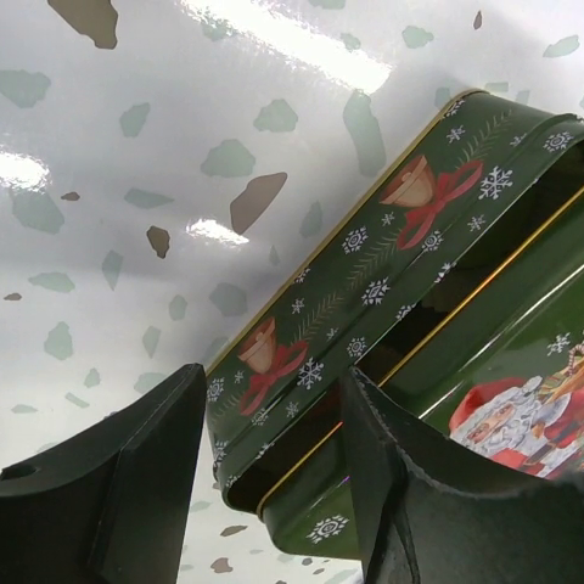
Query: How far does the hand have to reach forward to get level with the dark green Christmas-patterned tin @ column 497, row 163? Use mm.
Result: Close to 43mm.
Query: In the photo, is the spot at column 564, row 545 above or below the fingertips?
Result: In the photo, the spot at column 564, row 545 is below the fingertips.
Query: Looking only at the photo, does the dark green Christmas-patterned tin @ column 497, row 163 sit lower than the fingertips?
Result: No.
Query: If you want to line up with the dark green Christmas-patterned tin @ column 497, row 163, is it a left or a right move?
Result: From what I can see, right.
